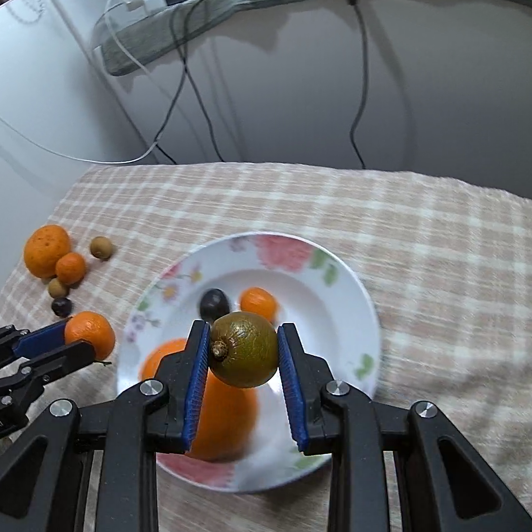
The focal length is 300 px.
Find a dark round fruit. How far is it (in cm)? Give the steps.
Pixel: (214, 304)
Opposite edges: (199, 312), (226, 296)
Size in pixels = √((226 − 199)² + (312 − 296)²) = 31 px
Actual size ≈ 2.4 cm
Distance from the camera = focal length × actual size ÷ size in pixels = 300 × 2.4 ÷ 31 = 23.2 cm
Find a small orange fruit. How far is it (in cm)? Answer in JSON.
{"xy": [91, 326], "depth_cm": 17.4}
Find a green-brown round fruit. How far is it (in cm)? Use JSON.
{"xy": [242, 346], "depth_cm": 10.8}
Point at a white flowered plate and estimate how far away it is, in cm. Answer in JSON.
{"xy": [320, 293], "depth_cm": 19.3}
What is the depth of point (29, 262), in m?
0.32
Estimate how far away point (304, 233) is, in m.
0.25
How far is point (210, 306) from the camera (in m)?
0.21
